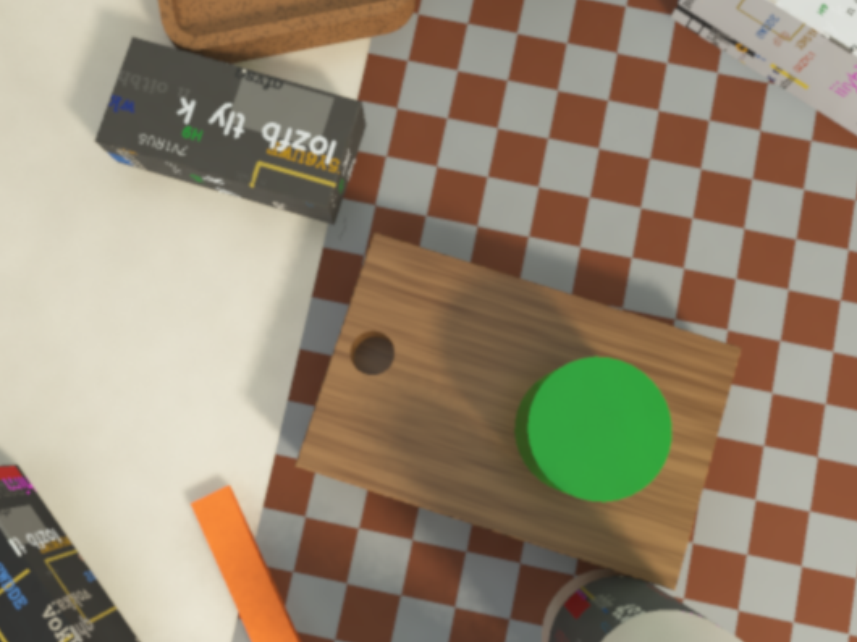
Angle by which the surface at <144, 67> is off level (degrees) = 0
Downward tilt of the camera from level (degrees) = 81
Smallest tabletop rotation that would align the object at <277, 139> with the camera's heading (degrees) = 76
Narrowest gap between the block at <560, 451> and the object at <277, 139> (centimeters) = 2.0
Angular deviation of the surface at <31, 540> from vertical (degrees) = 0
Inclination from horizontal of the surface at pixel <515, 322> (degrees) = 0
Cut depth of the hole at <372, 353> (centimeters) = 1.5
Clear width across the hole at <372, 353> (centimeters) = 1.6
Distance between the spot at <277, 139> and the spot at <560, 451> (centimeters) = 15.3
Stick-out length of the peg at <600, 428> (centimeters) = 3.3
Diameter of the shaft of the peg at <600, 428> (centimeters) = 4.3
